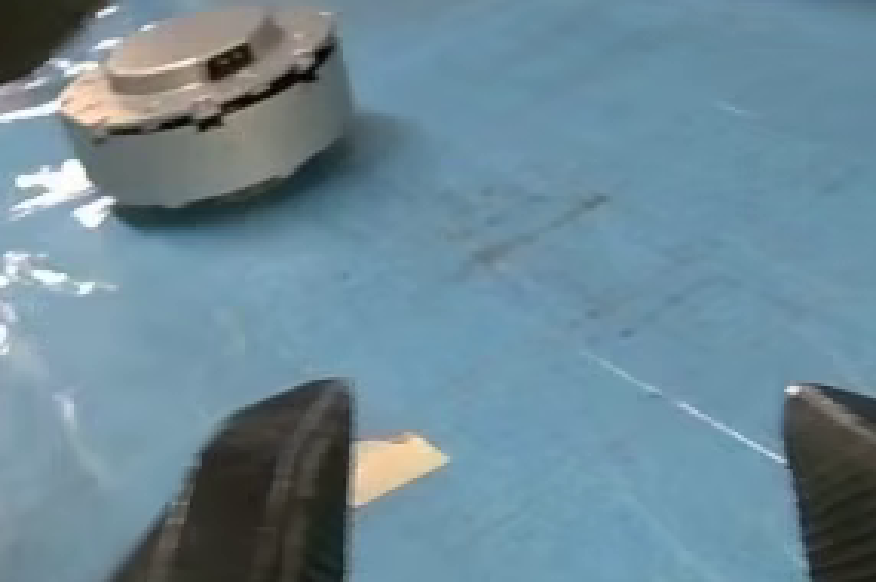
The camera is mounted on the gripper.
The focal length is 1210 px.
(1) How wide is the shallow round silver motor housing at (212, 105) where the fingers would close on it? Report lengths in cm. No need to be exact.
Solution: Around 9 centimetres, I'd say.
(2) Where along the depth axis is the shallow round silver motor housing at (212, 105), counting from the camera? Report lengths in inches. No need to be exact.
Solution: Its depth is about 14 inches.
